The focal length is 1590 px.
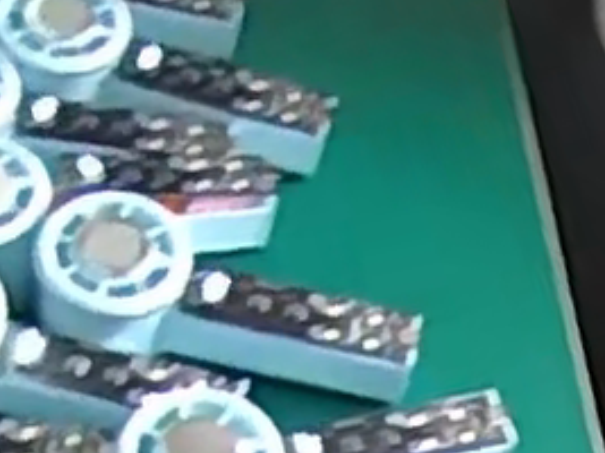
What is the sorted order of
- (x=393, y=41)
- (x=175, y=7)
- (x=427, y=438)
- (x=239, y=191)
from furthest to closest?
(x=393, y=41) → (x=175, y=7) → (x=239, y=191) → (x=427, y=438)

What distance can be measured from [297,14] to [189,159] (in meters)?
0.158

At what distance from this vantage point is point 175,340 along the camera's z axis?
0.602m

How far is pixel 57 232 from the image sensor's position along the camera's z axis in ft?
1.962

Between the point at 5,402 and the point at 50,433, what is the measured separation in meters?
0.028

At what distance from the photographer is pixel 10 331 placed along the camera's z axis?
590 millimetres

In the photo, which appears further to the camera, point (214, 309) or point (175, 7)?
point (175, 7)

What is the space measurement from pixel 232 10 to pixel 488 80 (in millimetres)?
194

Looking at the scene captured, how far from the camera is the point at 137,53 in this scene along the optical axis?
2.198 ft

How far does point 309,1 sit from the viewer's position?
78.2 centimetres

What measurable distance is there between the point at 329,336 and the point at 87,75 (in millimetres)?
154

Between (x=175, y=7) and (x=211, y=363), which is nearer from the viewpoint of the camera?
(x=211, y=363)

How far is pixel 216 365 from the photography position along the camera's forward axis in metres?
0.609

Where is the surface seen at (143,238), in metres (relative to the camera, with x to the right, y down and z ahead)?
(-0.060, 0.005, 0.600)

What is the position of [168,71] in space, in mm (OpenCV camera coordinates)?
(-56, -65, 672)

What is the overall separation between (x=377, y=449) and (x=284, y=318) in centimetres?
6.5

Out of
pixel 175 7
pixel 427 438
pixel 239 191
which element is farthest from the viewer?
pixel 175 7

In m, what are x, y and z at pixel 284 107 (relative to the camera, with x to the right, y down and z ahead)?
(-0.008, -0.050, 0.675)

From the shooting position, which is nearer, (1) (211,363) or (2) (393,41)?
(1) (211,363)

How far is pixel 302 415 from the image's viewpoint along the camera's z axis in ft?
2.056

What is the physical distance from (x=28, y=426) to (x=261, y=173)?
0.524 ft

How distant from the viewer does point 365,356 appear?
1.987 ft

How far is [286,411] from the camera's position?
625mm
